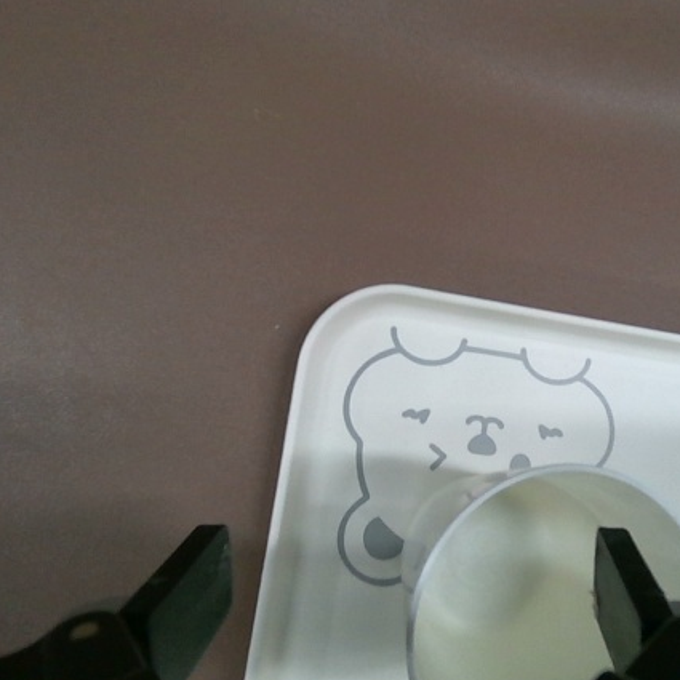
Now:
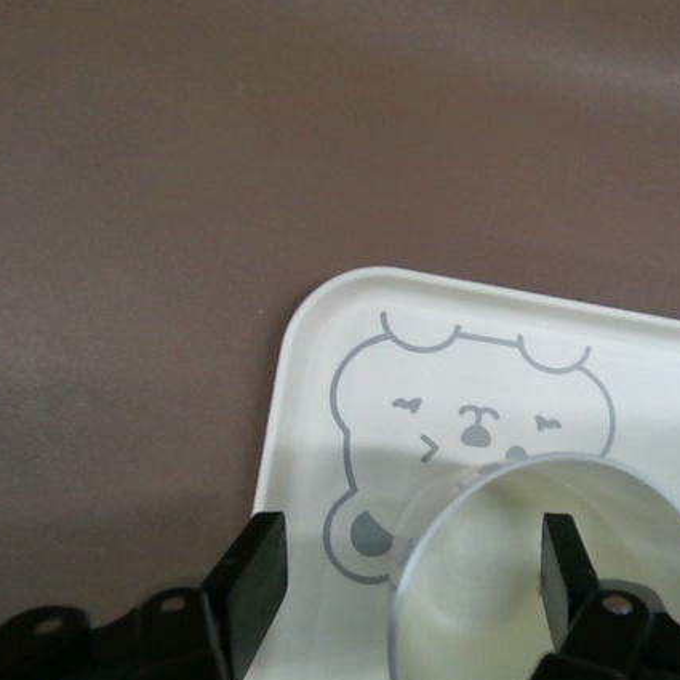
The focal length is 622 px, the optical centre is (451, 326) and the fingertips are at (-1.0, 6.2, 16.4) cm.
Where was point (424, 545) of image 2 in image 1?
[437, 551]
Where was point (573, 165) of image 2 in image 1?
[574, 185]
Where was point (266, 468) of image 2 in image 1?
[284, 476]
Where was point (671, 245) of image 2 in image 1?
[668, 261]
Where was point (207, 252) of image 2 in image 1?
[225, 269]
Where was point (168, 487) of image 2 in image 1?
[191, 494]
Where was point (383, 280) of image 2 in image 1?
[393, 297]
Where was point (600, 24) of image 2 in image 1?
[599, 50]
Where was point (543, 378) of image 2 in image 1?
[545, 389]
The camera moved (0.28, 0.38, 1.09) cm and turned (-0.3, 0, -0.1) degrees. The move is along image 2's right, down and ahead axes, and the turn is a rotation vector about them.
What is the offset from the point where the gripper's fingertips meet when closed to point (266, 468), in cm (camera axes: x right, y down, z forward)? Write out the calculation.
In image 1: (284, 476)
Lens distortion: small
Corrected for the turn = (284, 476) rotated by (0.3, 0, 0.1) degrees = (284, 472)
Disparity in x = 284 − 266 = 18 px
Pixels from centre = 284 − 451 = -167 px
Depth = (focal length × move right − pixels from centre × move ahead) / disparity = (622 × 0.28 − (-167) × 1.09) / 18 = (174.16 − (-182.03)) / 18 = 356.19 / 18 = 19.8 cm
Right of the camera = (x − centre x) × depth / focal length = (266 − 451) × 19.8 / 622 = -5.9 cm
Down from the camera = (y − centre y) × depth / focal length = (468 − 326) × 19.8 / 622 = 4.5 cm
Offset = (right, down, depth) − fingertips = (-5.9, 4.5, 19.8) − (-1.0, 6.2, 16.4) = (-4.9, -1.7, 3.4) cm
If I closed now, would that point be between the fingertips? no
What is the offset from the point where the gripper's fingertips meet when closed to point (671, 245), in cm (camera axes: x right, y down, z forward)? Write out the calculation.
In image 1: (668, 261)
Lens distortion: small
Corrected for the turn = (668, 261) rotated by (0.3, 0, 0.1) degrees = (668, 258)
Disparity in y = 258 − 245 = 13 px
Pixels from centre = 258 − 326 = -68 px
Depth = (focal length × move down − pixels from centre × move ahead) / disparity = (622 × 0.38 − (-68) × 1.09) / 13 = (236.36 − (-74.12)) / 13 = 310.48 / 13 = 23.9 cm
Right of the camera = (x − centre x) × depth / focal length = (671 − 451) × 23.9 / 622 = 8.5 cm
Down from the camera = (y − centre y) × depth / focal length = (245 − 326) × 23.9 / 622 = -3.1 cm
Offset = (right, down, depth) − fingertips = (8.5, -3.1, 23.9) − (-1.0, 6.2, 16.4) = (9.5, -9.3, 7.5) cm
If I closed now, would that point be between the fingertips? no
